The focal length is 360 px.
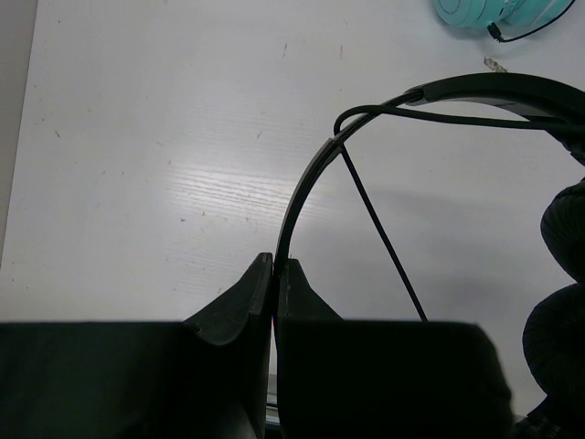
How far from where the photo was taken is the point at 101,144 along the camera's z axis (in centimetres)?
41.9

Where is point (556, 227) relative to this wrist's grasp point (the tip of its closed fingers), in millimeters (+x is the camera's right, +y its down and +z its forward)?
(125, -15, 10)

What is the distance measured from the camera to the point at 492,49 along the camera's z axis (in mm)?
399

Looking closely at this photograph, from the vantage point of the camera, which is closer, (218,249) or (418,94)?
(418,94)

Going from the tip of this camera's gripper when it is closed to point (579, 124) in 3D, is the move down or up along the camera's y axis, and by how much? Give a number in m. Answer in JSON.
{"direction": "up", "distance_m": 0.049}

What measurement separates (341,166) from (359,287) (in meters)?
0.138

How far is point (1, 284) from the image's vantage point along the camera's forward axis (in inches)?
16.72

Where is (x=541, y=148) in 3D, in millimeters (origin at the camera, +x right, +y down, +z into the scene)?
(278, -83, 397)

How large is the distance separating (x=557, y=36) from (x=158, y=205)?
1.601ft

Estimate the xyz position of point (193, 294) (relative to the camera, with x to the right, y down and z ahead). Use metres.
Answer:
(-0.115, 0.083, 0.415)

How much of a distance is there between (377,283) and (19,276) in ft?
1.387

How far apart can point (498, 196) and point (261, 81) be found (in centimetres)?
29.7

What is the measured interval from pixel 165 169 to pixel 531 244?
42.4 centimetres

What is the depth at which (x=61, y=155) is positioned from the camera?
0.421m

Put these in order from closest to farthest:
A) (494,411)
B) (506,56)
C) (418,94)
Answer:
(494,411)
(418,94)
(506,56)

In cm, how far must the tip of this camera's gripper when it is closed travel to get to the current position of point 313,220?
26.1

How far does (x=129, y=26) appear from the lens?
417mm

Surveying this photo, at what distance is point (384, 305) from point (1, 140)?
0.475m

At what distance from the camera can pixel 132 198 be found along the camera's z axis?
0.417m

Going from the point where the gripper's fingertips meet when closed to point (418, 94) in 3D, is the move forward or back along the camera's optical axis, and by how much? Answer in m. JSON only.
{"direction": "back", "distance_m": 0.037}

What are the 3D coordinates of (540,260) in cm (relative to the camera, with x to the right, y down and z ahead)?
(27.8, 4.2, 39.7)

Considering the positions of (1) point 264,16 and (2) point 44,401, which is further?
(1) point 264,16

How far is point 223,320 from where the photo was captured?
8.1 centimetres

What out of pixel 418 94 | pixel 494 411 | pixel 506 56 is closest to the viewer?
pixel 494 411

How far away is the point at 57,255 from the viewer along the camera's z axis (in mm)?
422

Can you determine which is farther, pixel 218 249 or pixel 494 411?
pixel 218 249

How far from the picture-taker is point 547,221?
16.4cm
